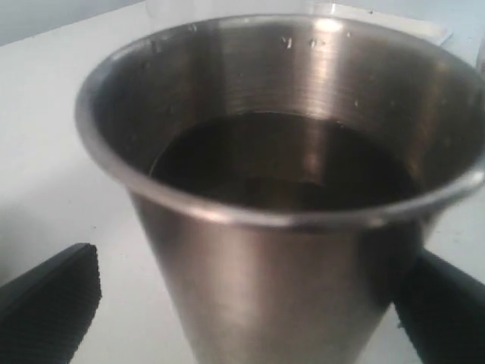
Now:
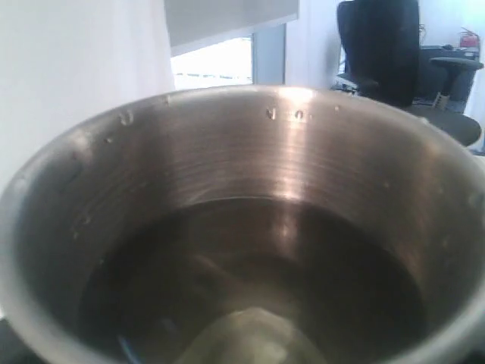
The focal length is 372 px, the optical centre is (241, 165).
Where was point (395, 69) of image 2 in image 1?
out of view
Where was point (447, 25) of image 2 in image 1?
out of view
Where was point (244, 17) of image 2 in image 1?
out of view
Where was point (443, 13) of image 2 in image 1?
out of view
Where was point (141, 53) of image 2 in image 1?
out of view
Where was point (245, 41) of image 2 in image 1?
out of view
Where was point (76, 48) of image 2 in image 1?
out of view
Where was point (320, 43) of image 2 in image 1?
out of view
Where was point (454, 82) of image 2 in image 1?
out of view
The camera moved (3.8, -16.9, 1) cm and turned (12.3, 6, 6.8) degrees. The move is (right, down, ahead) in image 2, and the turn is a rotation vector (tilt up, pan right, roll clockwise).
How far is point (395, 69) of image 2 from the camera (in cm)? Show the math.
Same point in image 1: out of view, so can't triangulate
Estimated depth: about 174.8 cm
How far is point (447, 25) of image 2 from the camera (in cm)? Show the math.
Same point in image 1: out of view, so can't triangulate
Estimated depth: about 325.6 cm
